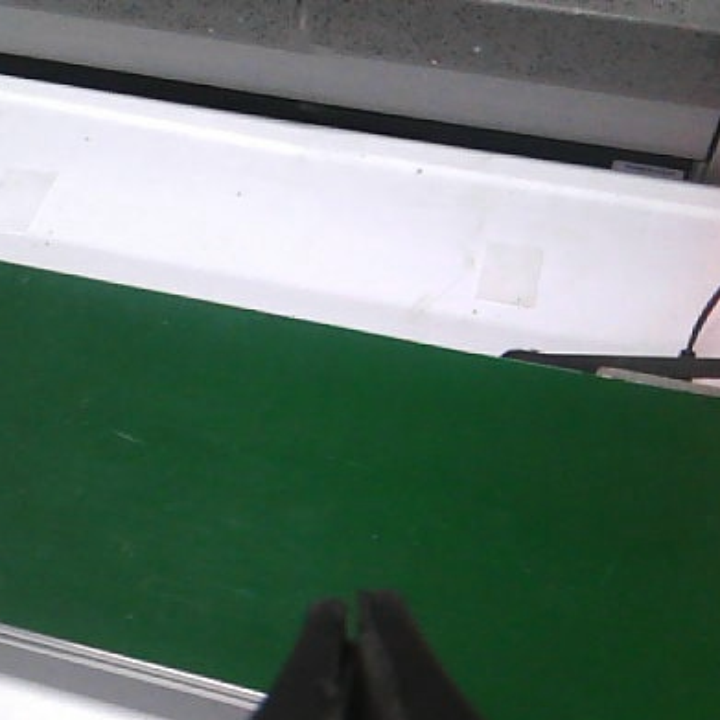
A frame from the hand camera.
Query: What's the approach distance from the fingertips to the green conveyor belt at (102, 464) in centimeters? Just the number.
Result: 20.9
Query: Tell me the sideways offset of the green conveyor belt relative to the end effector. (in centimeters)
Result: left by 9.5
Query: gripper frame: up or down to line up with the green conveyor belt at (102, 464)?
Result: down
